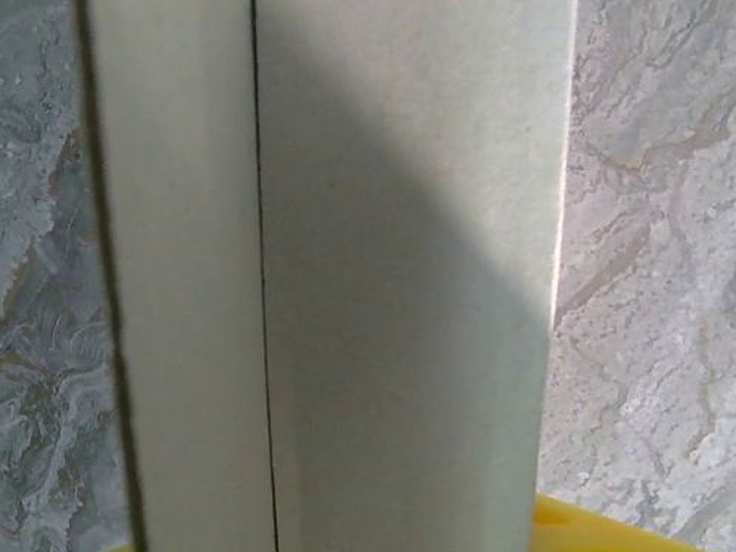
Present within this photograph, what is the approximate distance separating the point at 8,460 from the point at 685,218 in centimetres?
25.9

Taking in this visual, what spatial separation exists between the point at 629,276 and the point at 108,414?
0.189 meters

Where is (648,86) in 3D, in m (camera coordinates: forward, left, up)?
(0.164, -0.080, 0.054)

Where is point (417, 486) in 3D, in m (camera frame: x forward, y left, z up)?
(0.064, -0.006, -0.024)

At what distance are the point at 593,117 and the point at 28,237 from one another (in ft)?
0.635

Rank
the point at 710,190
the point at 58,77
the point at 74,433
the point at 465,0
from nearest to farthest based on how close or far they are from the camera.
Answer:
the point at 465,0 < the point at 710,190 < the point at 58,77 < the point at 74,433

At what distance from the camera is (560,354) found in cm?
18.1

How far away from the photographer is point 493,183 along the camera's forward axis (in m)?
0.058

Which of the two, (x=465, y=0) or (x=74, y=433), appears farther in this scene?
(x=74, y=433)

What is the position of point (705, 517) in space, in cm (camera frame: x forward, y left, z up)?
(18.2, -11.1, -7.9)

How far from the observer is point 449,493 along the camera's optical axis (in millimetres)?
63

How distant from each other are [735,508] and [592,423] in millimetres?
55

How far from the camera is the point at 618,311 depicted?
0.176 meters

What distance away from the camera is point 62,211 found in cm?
20.4

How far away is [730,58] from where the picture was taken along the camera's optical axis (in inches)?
6.28

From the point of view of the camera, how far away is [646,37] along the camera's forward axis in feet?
0.533

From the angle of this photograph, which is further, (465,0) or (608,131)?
(608,131)

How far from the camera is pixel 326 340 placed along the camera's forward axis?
0.062m

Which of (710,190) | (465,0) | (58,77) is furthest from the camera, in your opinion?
(58,77)

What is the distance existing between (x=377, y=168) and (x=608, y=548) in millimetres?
53

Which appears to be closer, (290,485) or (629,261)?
(290,485)

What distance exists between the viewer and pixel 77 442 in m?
0.220

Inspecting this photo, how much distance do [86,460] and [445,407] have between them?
205mm
